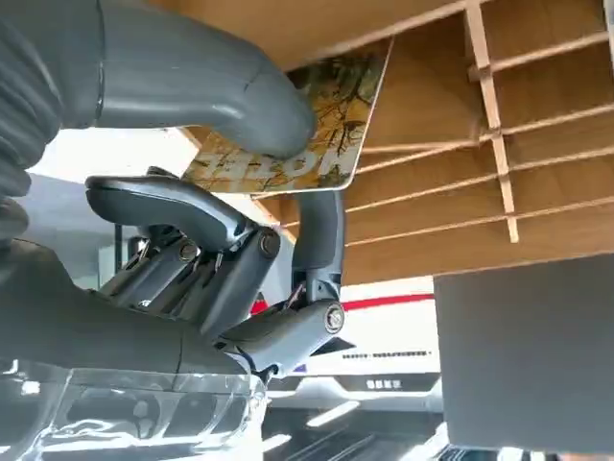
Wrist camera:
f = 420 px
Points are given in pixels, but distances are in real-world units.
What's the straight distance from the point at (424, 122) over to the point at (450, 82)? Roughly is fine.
That's roughly 2 cm.
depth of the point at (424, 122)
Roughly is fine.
It's roughly 16 cm from the lens.
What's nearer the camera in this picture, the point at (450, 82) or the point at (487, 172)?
Going with the point at (450, 82).
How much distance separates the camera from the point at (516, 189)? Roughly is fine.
The camera is 20 cm from the point at (516, 189).
